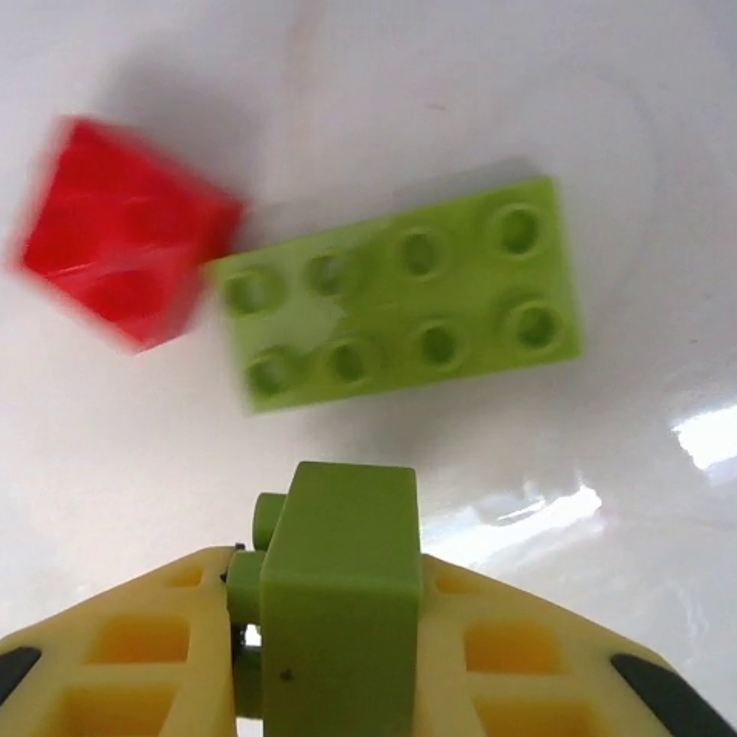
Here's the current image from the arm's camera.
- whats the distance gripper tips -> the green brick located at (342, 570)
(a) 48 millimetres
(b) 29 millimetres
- (b) 29 millimetres
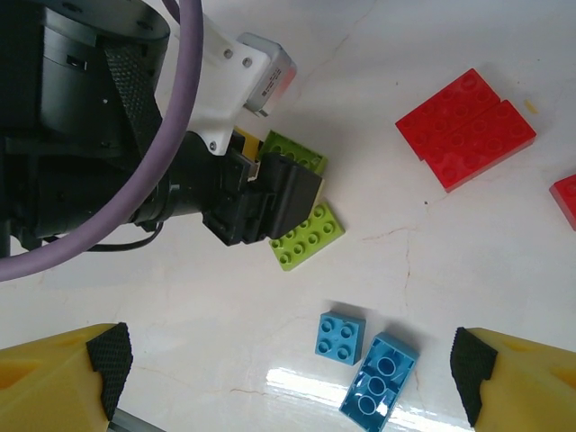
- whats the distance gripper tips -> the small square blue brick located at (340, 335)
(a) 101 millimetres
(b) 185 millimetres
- (b) 185 millimetres
